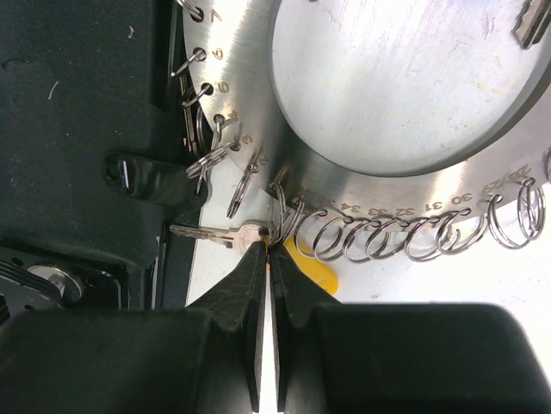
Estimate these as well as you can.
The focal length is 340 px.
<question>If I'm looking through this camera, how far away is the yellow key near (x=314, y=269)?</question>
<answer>0.160 meters, roughly.</answer>
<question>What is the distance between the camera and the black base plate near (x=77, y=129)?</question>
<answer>The camera is 0.137 meters from the black base plate near (x=77, y=129).</answer>
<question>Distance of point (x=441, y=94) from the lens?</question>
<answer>Estimated at 0.114 meters.</answer>
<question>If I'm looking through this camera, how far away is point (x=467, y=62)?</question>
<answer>Roughly 0.107 meters from the viewpoint.</answer>
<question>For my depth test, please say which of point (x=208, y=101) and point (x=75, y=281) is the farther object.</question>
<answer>Point (x=75, y=281) is more distant.</answer>
